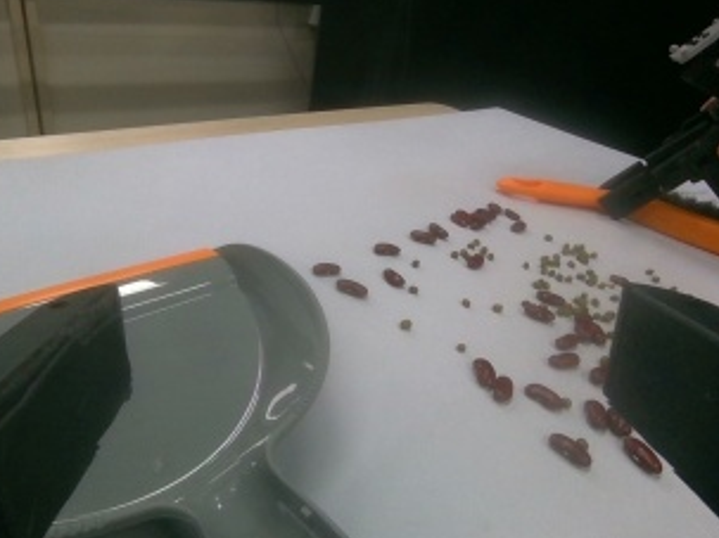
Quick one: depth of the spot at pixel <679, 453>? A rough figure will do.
8 cm.

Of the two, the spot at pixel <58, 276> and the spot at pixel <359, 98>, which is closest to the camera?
The spot at pixel <58, 276>.

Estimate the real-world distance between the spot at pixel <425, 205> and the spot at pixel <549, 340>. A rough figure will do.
16 cm.

